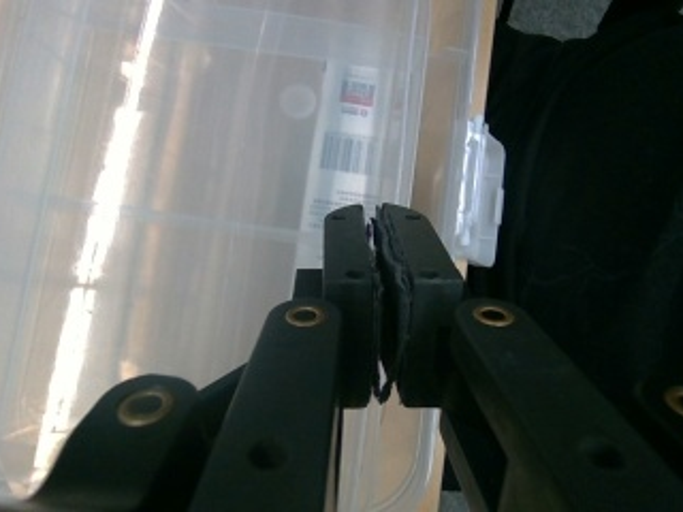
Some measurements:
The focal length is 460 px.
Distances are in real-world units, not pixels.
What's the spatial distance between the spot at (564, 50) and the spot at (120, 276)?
roughly 36 centimetres
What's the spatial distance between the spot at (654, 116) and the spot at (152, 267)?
roughly 29 centimetres
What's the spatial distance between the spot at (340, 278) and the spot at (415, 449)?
roughly 15 centimetres
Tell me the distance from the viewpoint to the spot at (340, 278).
Approximately 9 centimetres.
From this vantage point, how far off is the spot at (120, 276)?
Depth: 22 centimetres.
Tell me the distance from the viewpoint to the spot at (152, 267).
The camera is 22 centimetres from the spot at (152, 267).
